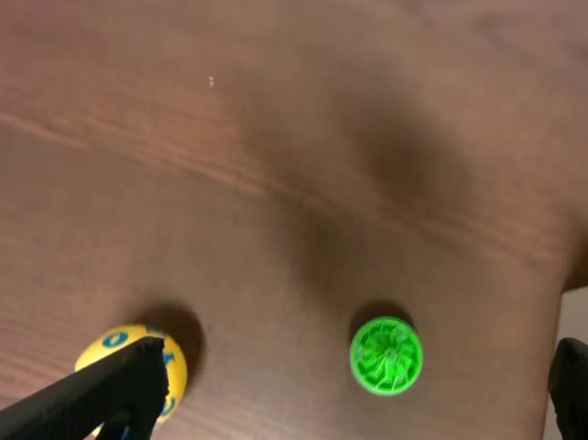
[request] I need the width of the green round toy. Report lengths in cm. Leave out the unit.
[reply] 5
